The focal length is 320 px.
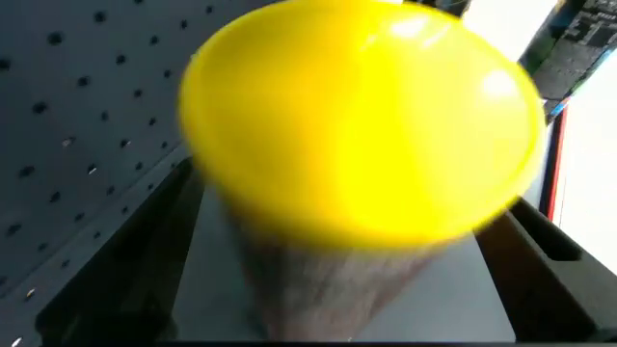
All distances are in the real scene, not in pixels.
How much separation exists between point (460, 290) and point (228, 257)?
18.3 centimetres

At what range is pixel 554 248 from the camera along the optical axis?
0.274 feet

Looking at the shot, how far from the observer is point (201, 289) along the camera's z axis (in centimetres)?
24.1

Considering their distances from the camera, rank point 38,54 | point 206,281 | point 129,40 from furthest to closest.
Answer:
1. point 206,281
2. point 129,40
3. point 38,54

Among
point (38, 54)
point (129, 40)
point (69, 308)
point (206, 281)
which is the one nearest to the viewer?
point (69, 308)

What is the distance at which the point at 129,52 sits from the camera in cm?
19.9

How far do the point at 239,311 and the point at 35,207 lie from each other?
0.14 m

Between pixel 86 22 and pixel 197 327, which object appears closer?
pixel 86 22

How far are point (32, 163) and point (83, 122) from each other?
0.04m

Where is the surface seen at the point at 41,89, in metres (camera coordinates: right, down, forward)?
(-0.138, -0.048, 0.165)

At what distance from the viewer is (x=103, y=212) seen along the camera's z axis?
230 millimetres

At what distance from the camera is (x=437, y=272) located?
0.25 meters

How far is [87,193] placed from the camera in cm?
21.3

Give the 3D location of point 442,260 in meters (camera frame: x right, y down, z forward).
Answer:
(0.112, 0.066, 0.255)

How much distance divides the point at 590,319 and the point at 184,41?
26.0cm

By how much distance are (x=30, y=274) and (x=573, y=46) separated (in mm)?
459

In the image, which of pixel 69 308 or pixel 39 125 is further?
pixel 39 125

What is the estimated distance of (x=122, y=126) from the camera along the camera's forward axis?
218mm

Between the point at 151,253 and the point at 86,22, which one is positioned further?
the point at 86,22

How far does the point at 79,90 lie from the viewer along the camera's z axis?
0.18 m

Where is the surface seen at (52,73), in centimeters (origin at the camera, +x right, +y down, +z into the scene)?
(-13.4, -5.7, 16.7)

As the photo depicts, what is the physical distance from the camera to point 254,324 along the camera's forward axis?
0.745 ft

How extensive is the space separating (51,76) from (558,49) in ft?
1.28
